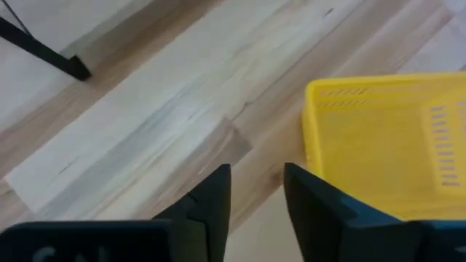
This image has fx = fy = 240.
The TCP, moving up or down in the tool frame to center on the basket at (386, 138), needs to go 3 centimeters down.
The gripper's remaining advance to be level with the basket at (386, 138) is 12 centimeters.
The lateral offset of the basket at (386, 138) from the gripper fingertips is 14 centimeters right.
